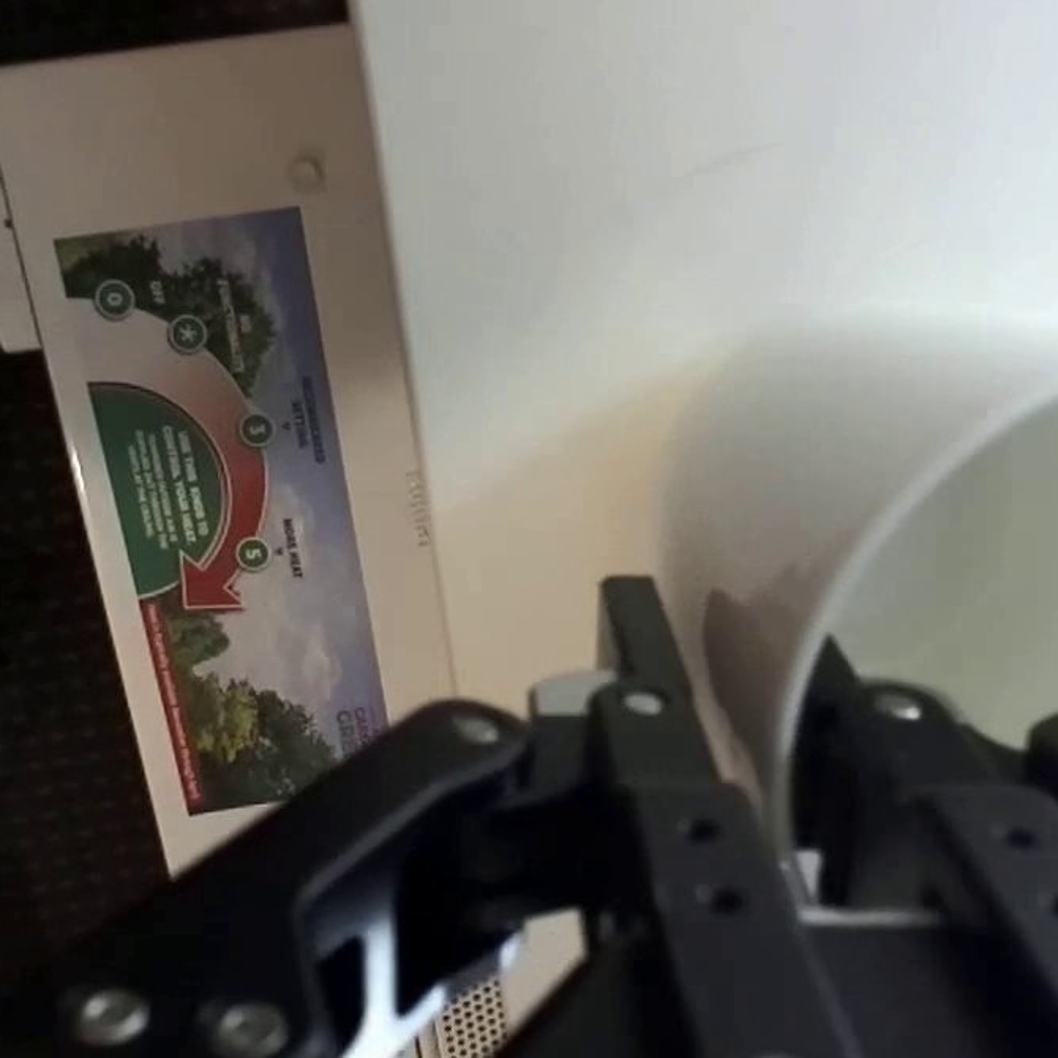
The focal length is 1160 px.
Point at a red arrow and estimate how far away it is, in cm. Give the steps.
Position in the image: (209, 397)
Edges: (215, 356), (226, 610)
Apparent size = sqrt((226 - 215)**2 + (610 - 356)**2) = 254 px
Real size ~ 8.6 cm
Distance from the camera = focal length * real size / apparent size = 1160 * 8.6 / 254 = 39.3 cm
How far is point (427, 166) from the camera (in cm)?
19.5
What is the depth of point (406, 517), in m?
0.39
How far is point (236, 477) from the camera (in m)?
0.38
